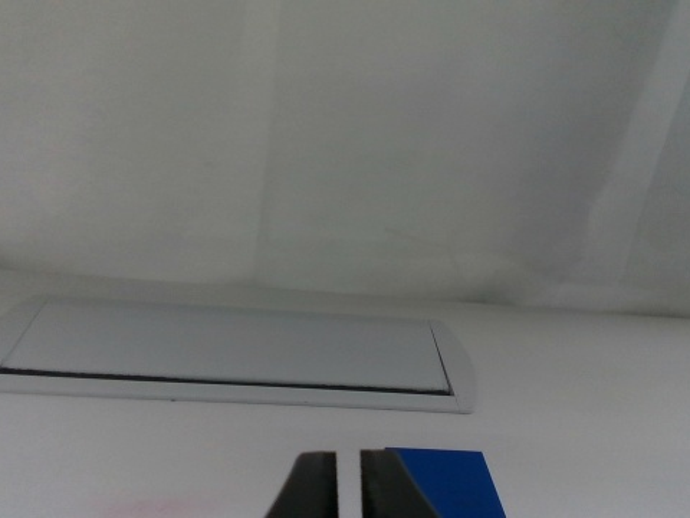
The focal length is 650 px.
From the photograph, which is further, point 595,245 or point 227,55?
point 595,245

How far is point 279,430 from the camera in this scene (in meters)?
0.387

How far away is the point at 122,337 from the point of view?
46.0cm

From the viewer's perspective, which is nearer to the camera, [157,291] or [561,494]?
[561,494]

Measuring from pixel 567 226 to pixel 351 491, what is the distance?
315mm

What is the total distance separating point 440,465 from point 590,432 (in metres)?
0.159

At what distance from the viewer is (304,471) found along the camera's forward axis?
8.7 cm

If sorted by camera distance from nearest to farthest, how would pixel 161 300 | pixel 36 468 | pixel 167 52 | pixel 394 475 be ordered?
1. pixel 394 475
2. pixel 36 468
3. pixel 167 52
4. pixel 161 300

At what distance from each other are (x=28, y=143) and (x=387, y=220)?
0.279m

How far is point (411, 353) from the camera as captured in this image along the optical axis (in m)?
0.478

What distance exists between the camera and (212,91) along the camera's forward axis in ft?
1.565

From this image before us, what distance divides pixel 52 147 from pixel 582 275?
44.8cm

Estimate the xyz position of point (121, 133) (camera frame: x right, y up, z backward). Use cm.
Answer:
(-16.6, 9.3, -49.2)

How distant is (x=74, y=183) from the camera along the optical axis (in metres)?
0.512

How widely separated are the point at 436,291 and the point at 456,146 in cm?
13.4

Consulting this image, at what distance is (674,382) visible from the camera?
1.548ft

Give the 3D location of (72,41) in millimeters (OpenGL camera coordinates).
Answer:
(-188, 150, -460)

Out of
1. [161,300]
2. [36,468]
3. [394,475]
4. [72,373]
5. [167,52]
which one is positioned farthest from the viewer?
[161,300]

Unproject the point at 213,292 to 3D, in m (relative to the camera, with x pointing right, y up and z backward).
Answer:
(-0.108, -0.028, -0.542)

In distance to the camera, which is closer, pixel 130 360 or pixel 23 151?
pixel 130 360

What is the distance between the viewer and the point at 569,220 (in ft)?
1.791

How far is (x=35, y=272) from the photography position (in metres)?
0.542

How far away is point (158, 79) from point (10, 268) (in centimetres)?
20.8
